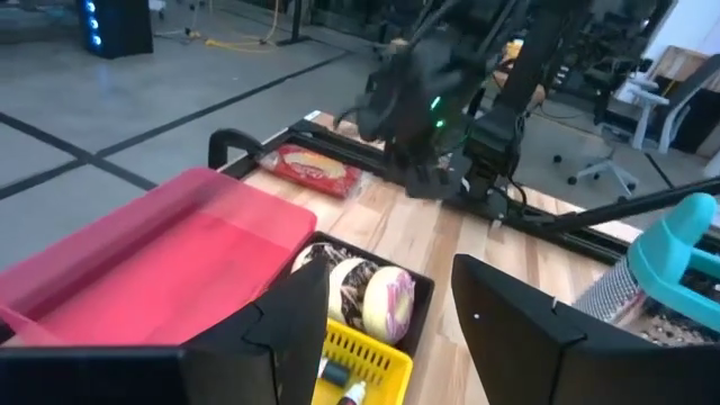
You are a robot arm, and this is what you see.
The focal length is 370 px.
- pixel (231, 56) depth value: 378.4 centimeters
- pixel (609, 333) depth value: 6.2 centimeters
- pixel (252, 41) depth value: 440.2 centimeters
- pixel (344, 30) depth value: 528.2 centimeters
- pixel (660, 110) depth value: 261.4 centimeters
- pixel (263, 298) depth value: 7.6 centimeters
